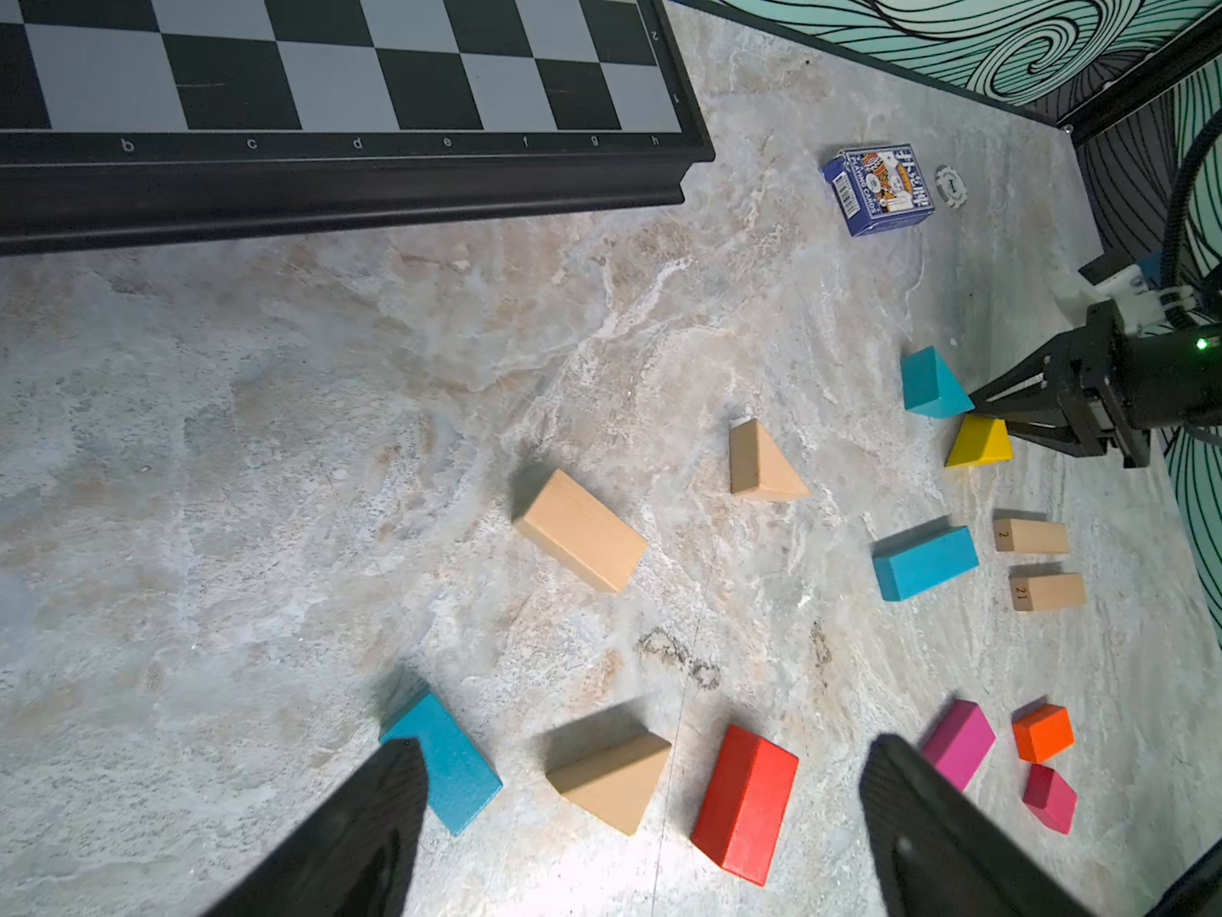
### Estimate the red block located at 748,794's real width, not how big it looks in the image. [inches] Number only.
1.6

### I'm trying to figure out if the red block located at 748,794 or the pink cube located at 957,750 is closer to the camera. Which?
red block

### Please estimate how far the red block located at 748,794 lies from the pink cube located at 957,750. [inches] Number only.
6.9

